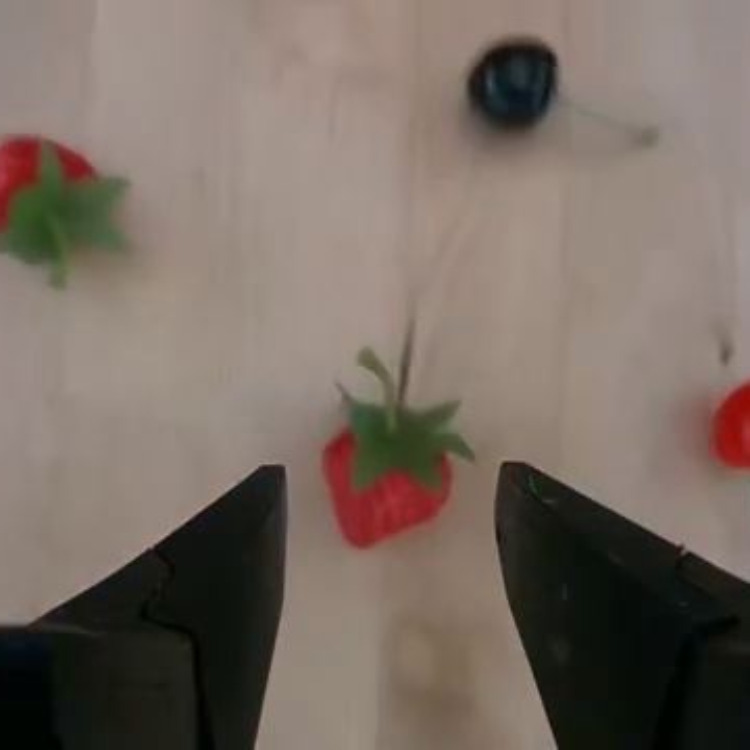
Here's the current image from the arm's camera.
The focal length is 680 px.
Query: Determine whether the red strawberry at (46, 201) is down or up from the red berry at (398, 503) in the image.
1. down
2. up
Result: 2. up
Query: Seen in this image, does the gripper lie right or left of the red strawberry at (46, 201)?
1. right
2. left
Result: 1. right
Query: Would a 20 millimetres forward shift leave the gripper's fingertips beyond the red berry?
1. No
2. Yes
Result: 1. No
Query: What horizontal direction, left or right, takes the red strawberry at (46, 201) to the red berry in this picture?
1. right
2. left
Result: 1. right
